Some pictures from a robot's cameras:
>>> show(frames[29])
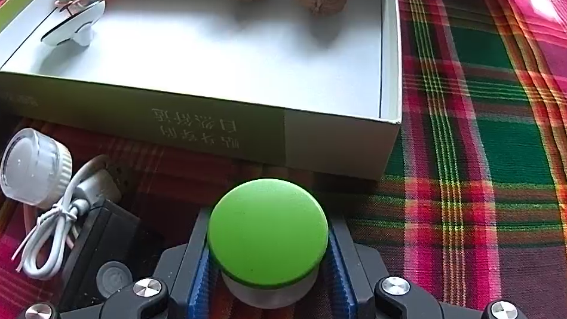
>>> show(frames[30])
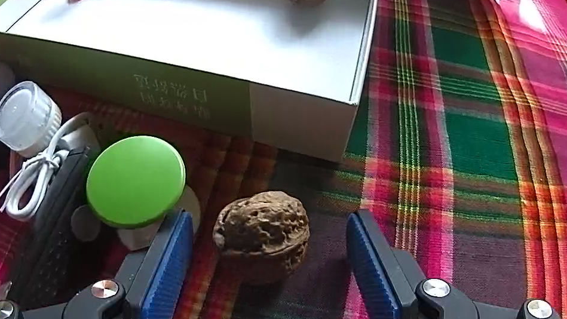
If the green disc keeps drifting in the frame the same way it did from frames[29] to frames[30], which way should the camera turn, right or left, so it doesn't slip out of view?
left
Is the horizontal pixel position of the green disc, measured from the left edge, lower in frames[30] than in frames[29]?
yes
